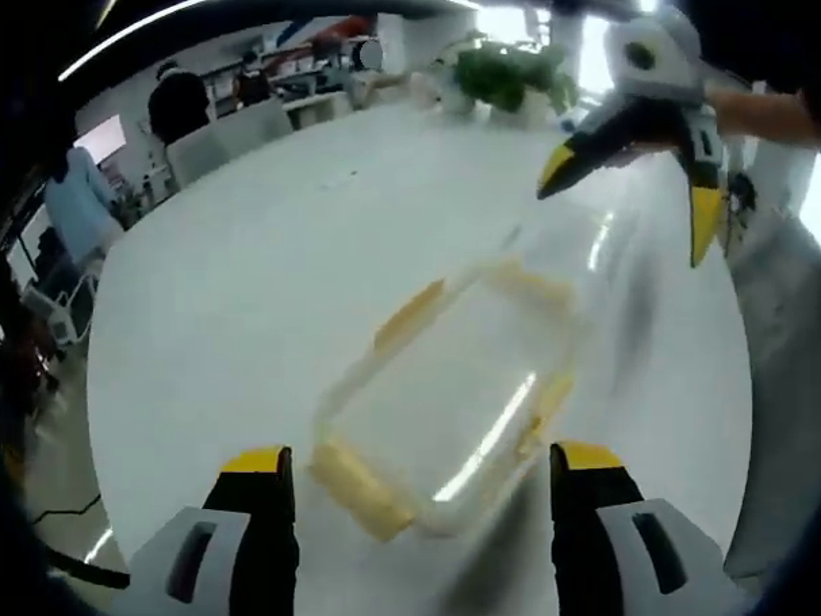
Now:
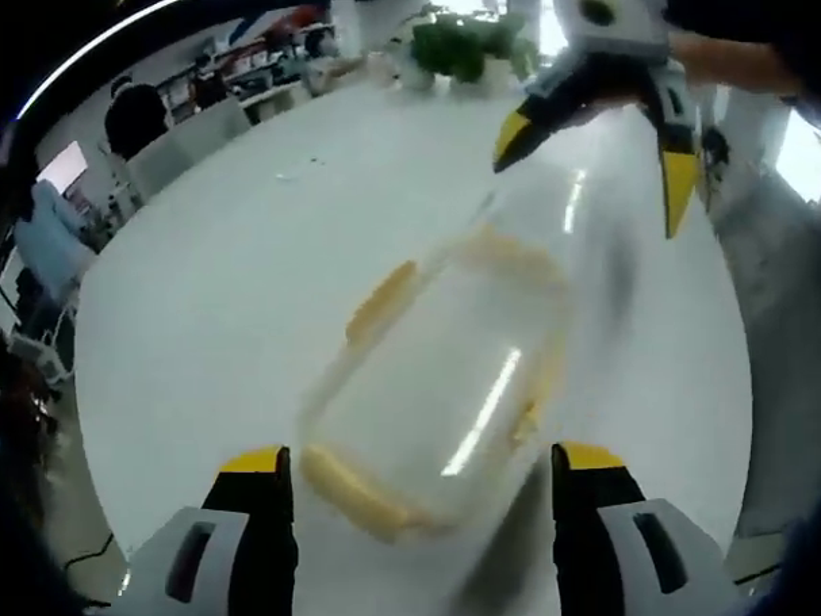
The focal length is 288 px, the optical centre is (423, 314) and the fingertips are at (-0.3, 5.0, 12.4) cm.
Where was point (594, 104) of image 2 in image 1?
[634, 148]
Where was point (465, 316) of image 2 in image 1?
[487, 336]
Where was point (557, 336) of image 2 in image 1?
[572, 363]
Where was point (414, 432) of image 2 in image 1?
[428, 439]
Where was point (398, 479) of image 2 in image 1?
[407, 480]
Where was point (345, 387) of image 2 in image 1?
[365, 391]
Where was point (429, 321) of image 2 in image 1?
[452, 337]
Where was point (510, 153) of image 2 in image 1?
[555, 180]
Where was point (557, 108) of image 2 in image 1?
[600, 146]
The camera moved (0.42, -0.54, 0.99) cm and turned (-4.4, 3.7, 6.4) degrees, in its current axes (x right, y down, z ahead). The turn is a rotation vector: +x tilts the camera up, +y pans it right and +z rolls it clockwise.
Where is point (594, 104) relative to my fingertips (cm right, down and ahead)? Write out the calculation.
Match in image 1: (634, 148)
Lens distortion: too large to triangulate
Estimated depth ≈ 14.3 cm
Right of the camera ≈ 12.9 cm
Down from the camera ≈ -15.7 cm
From the fingertips = (right, down, depth) − fingertips = (12.9, -15.7, 14.3) − (-0.3, 5.0, 12.4) = (13.2, -20.7, 1.9) cm
Would the fingertips close on that exact spot? no
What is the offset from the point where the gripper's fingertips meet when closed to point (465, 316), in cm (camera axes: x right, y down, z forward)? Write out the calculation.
Match in image 1: (487, 336)
Lens distortion: small
Without the rotation = (487, 336) rotated by (4.4, -3.7, -6.4) degrees = (468, 308)
Disparity in y = 308 − 316 = -8 px, too small to triangulate
Estimated depth ≈ 18.1 cm
Right of the camera = (x − centre x) × depth / focal length = (465 − 423) × 18.1 / 288 = 2.6 cm
Down from the camera = (y − centre y) × depth / focal length = (316 − 314) × 18.1 / 288 = 0.1 cm
From the fingertips = (right, down, depth) − fingertips = (2.6, 0.1, 18.1) − (-0.3, 5.0, 12.4) = (2.9, -4.9, 5.7) cm
Would the fingertips close on that exact spot? no
